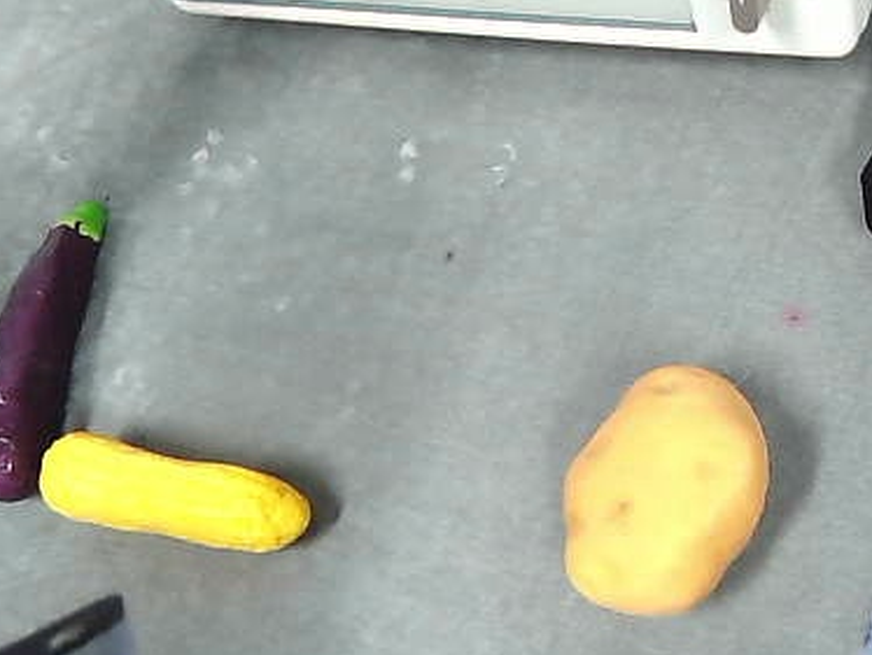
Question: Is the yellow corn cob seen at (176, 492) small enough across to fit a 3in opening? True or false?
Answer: true

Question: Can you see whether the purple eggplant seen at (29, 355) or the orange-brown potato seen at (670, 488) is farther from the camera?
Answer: the purple eggplant

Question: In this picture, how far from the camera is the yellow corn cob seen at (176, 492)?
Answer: ~0.440m

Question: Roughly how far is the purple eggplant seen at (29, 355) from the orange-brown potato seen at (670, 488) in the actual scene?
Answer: ~0.330m

